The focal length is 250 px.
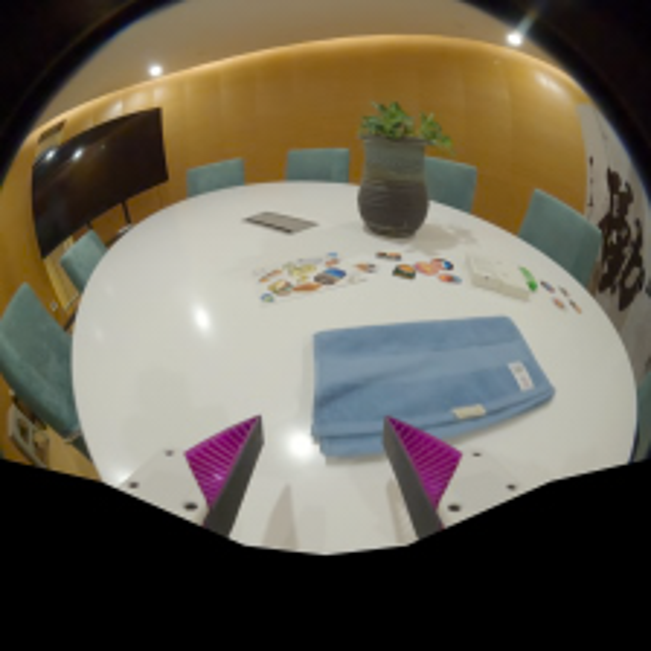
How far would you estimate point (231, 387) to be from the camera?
0.310 meters

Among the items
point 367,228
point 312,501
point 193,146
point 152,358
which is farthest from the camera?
point 193,146

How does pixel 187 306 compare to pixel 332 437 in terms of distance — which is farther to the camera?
pixel 187 306

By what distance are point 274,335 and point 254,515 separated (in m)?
0.259

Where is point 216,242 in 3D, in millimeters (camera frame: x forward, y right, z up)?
(712, -340, 255)

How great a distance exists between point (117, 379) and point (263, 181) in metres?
3.381

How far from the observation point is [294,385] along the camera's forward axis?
312 millimetres

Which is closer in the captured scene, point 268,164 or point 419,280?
point 419,280

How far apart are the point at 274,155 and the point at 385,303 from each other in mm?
3244

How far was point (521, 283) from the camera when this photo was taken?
0.434m

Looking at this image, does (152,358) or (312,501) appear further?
(152,358)

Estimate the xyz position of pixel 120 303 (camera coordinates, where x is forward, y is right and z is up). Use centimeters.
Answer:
(49.1, -53.0, 5.4)

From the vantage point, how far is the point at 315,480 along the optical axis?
0.718ft

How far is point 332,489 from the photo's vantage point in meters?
0.211

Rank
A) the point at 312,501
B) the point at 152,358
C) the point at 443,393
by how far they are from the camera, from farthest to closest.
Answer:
the point at 152,358
the point at 443,393
the point at 312,501

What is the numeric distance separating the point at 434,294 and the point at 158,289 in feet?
2.043

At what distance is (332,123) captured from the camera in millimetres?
2326

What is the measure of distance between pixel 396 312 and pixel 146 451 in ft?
1.413

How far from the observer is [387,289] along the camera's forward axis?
466 mm

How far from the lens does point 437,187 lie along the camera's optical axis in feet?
4.267

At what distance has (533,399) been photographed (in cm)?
24.1

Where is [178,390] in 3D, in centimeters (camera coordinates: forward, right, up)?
(30.4, -20.6, -9.3)

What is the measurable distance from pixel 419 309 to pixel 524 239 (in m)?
1.125
